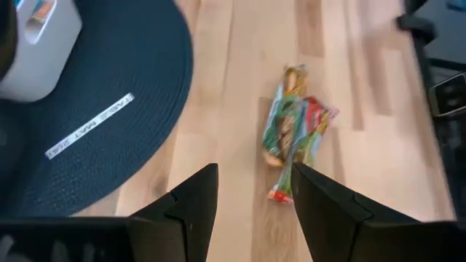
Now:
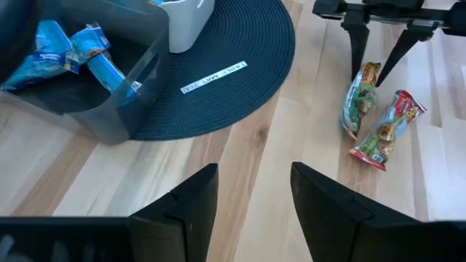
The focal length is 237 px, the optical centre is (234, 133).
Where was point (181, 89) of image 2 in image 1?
[46, 152]
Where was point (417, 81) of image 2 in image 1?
[337, 77]
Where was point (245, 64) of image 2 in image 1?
[130, 98]
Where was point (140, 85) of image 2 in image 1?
out of view
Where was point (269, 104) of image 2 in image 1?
[166, 147]
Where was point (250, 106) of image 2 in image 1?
[142, 156]
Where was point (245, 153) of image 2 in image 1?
hidden
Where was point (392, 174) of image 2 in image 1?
hidden
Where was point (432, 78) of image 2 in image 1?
[352, 71]
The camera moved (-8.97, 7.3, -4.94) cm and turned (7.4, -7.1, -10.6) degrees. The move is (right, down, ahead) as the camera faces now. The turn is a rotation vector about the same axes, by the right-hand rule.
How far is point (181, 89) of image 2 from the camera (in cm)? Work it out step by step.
In image 1: (46, 152)
Lens distortion: small
Corrected for the turn = (46, 152) rotated by (-7.4, 7.1, 10.6) degrees = (85, 150)
Parallax in x = 85 - 181 = -96 px
Pixels from centre = 85 - 234 = -149 px
Depth = (focal length · move right - pixels from centre · move ahead) / parallax = (237 · (-8.97) - (-149) · (-4.94)) / (-96) = (-2125.89 - 736.06) / (-96) = -2861.95 / (-96) = 29.8 cm
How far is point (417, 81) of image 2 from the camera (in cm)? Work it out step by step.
In image 1: (337, 77)
Lens distortion: small
Corrected for the turn = (337, 77) rotated by (-7.4, 7.1, 10.6) degrees = (378, 129)
Parallax in y = 129 - 81 = 48 px
Pixels from centre = 129 - 133 = -4 px
Depth = (focal length · move down - pixels from centre · move ahead) / parallax = (237 · 7.3 - (-4) · (-4.94)) / 48 = (1730.1 - 19.76) / 48 = 1710.34 / 48 = 35.6 cm
